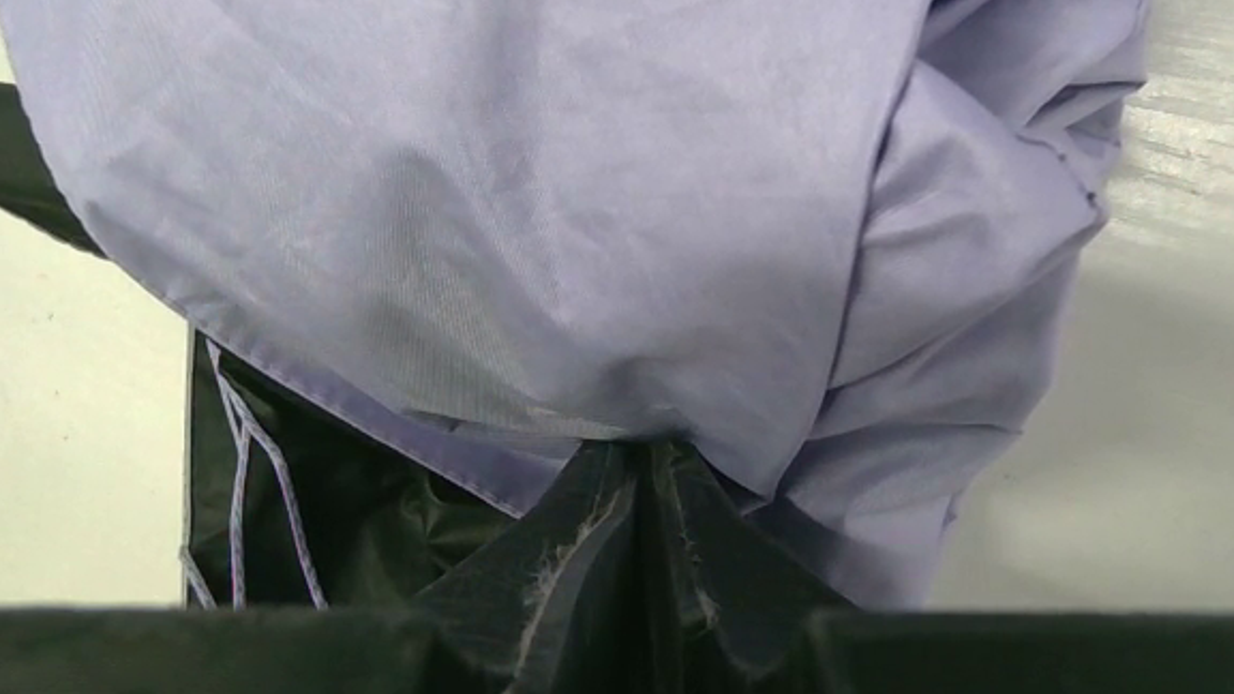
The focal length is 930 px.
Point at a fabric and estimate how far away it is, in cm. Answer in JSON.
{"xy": [585, 140], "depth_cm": 9.0}
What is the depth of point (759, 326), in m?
0.094
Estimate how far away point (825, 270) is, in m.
0.089
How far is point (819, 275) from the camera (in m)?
0.090
